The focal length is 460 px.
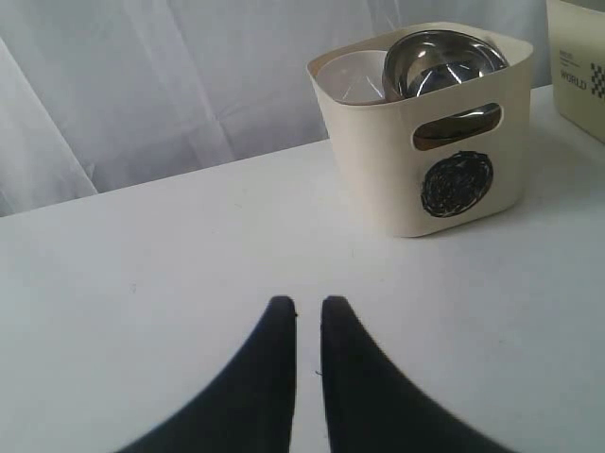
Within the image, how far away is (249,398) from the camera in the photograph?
7.3cm

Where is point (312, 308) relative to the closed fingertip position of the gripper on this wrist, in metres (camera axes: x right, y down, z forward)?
(0.008, 0.056, 0.280)

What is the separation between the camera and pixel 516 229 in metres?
0.42

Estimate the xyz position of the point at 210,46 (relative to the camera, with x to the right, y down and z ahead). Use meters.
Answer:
(-0.137, -0.239, 0.704)

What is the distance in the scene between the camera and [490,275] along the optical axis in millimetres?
382

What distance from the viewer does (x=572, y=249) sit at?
1.262 ft

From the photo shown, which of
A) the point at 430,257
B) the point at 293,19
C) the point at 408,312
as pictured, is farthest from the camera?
the point at 293,19

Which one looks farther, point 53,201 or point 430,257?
point 53,201

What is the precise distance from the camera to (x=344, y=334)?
10.3 cm

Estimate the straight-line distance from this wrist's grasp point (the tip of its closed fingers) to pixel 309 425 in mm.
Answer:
214

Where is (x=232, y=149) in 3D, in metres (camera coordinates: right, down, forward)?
(-0.118, -0.096, 0.793)

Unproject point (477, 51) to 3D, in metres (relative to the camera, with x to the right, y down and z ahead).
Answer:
(0.169, -0.148, 0.450)

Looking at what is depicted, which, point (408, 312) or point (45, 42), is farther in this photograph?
point (45, 42)

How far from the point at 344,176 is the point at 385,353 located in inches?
16.27

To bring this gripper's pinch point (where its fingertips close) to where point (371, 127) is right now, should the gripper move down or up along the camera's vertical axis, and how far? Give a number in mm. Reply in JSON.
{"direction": "up", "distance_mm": 96}

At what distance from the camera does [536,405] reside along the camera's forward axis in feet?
0.91

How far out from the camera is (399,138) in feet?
1.26

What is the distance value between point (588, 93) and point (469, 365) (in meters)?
0.36

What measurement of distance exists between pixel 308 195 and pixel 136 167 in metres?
0.37

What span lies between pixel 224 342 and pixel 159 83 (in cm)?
48.5

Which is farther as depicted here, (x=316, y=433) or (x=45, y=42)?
(x=45, y=42)

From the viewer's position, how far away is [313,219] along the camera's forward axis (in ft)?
1.75

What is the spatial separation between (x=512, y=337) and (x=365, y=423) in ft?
0.94

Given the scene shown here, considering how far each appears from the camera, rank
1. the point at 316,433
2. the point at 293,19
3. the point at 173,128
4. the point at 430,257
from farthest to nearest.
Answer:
the point at 173,128, the point at 293,19, the point at 430,257, the point at 316,433

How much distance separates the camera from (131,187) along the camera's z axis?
778 mm

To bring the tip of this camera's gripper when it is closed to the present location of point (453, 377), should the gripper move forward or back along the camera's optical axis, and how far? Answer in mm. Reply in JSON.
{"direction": "forward", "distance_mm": 188}

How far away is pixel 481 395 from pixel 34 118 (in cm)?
75.8
